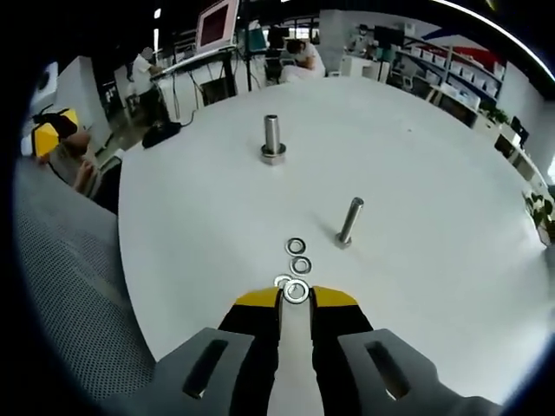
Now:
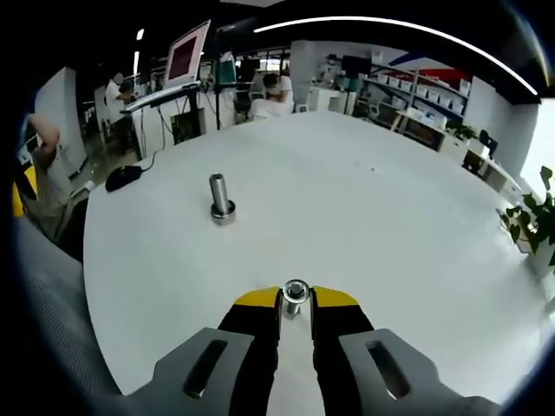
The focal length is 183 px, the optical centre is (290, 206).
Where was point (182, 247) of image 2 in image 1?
[230, 185]
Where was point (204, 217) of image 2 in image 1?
[252, 159]
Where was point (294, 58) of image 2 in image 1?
[323, 27]
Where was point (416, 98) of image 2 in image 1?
[450, 74]
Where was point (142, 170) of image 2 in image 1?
[181, 125]
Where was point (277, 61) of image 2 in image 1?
[306, 30]
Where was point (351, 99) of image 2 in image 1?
[384, 69]
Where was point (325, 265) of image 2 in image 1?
[373, 205]
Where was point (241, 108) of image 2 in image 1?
[271, 75]
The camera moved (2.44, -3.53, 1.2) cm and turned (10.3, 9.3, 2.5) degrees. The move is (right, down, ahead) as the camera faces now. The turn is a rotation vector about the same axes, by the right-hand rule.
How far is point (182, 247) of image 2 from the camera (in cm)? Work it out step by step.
In image 1: (230, 185)
Lens distortion: too large to triangulate
Depth ≈ 19.8 cm
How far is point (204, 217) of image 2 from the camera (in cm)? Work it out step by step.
In image 1: (252, 159)
Lens distortion: too large to triangulate
Depth ≈ 24.2 cm
